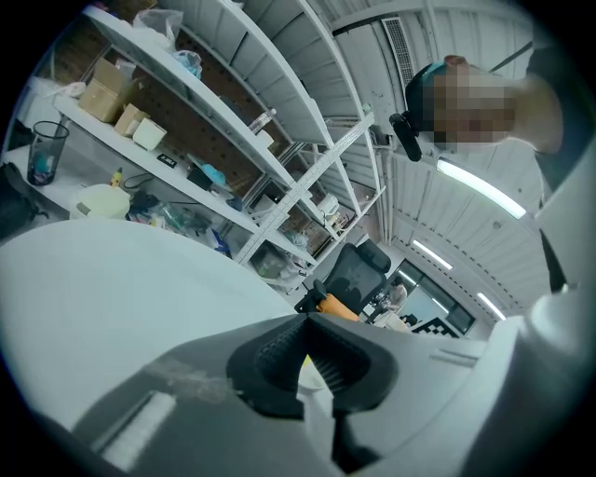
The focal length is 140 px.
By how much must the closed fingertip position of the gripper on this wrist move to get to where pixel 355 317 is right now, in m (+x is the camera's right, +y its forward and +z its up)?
(0.407, 0.875, -0.532)

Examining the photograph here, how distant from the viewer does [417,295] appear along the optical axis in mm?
3822

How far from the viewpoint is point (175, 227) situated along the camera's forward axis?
790mm

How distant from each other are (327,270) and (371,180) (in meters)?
1.655

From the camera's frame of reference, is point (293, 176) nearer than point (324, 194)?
Yes

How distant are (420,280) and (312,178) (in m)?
5.358

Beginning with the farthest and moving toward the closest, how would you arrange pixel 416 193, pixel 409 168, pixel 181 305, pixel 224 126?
1. pixel 416 193
2. pixel 409 168
3. pixel 224 126
4. pixel 181 305

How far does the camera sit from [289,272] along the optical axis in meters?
1.456

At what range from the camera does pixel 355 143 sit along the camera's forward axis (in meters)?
1.211

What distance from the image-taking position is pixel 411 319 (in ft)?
9.859

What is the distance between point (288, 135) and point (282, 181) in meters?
0.616

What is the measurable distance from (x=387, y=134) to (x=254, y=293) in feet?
7.534

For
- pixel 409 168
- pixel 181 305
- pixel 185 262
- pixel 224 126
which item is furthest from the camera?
pixel 409 168

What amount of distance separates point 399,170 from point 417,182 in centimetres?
41.5

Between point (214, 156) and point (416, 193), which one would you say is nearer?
point (214, 156)

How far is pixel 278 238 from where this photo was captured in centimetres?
121.7

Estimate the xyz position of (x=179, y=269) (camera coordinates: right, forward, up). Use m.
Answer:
(-0.192, 0.176, -0.043)

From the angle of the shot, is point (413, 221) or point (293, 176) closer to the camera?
point (293, 176)

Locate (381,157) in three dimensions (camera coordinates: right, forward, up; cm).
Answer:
(125.9, 186.3, 135.0)

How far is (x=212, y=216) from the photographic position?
49.41 inches

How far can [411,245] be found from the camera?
4.023 meters

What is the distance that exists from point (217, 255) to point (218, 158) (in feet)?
4.063

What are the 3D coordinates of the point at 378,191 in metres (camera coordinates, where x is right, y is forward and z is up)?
(0.988, 1.628, 0.663)

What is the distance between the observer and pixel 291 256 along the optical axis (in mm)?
1799

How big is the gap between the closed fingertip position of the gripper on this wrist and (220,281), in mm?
202

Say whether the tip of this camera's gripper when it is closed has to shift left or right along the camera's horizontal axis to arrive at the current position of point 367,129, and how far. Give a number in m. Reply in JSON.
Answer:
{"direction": "right", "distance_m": 0.558}

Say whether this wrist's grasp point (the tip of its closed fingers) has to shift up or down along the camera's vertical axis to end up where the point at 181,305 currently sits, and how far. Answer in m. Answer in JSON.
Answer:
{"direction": "down", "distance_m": 0.030}
